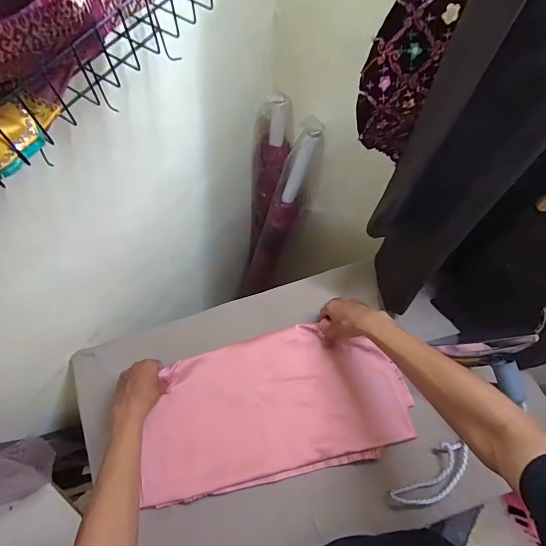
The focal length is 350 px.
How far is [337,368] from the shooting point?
2.101 ft

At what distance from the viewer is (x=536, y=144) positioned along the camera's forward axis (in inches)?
15.61

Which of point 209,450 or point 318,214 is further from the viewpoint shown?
point 318,214

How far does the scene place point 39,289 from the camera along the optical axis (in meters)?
0.525

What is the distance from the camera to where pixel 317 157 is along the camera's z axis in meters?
0.803

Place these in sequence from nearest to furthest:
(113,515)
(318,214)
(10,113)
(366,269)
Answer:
(10,113) < (113,515) < (366,269) < (318,214)

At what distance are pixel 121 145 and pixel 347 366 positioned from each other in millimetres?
518

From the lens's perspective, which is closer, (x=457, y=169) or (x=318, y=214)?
(x=457, y=169)

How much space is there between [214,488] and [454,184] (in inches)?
22.49

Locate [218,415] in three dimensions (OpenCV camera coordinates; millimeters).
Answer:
(-93, 241, 574)

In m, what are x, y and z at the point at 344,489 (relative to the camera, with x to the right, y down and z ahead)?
(0.114, 0.351, 0.555)

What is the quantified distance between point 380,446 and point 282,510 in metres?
0.283

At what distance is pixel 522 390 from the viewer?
51.1 cm

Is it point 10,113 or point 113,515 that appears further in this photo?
point 113,515

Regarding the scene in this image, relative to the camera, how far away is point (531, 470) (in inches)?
11.72

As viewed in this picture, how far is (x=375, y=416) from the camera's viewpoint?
61.0cm

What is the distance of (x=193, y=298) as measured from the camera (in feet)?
3.193

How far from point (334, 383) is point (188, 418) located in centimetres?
26.0

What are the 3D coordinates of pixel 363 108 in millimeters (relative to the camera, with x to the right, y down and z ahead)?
(123, -225, 514)

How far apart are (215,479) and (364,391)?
29.4 cm

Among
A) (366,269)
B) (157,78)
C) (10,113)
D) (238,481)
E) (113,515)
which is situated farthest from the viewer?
(366,269)

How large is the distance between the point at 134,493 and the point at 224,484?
183 millimetres

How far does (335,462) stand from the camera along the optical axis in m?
0.570
